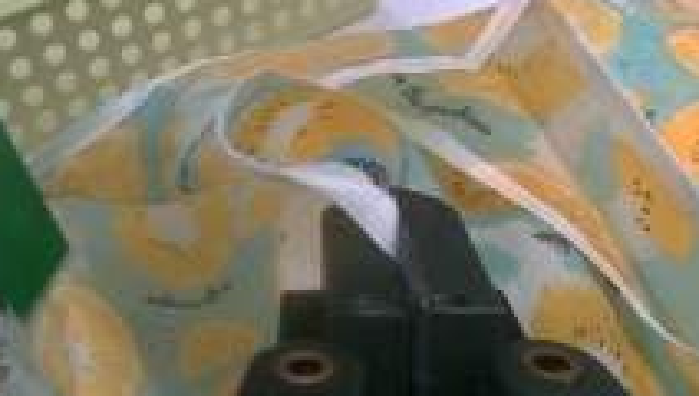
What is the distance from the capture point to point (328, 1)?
364mm

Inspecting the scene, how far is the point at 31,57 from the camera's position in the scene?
28.4 cm

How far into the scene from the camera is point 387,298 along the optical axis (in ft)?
0.277

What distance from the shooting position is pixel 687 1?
1.348 feet

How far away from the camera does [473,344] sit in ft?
0.263

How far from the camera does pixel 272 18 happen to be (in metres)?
0.347

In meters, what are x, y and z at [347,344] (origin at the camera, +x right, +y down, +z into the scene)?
(0.000, 0.017, 0.081)

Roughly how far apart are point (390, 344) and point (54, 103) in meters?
0.266

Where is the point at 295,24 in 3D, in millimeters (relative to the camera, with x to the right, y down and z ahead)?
(-28, -87, 361)

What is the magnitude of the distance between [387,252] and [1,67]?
23.9 cm

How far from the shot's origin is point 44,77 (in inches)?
11.54

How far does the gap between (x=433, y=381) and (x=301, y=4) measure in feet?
0.992

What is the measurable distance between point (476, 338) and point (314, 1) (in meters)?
0.299

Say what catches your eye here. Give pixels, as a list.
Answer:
- hem (347, 186)

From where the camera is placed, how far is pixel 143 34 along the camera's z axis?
1.011 ft
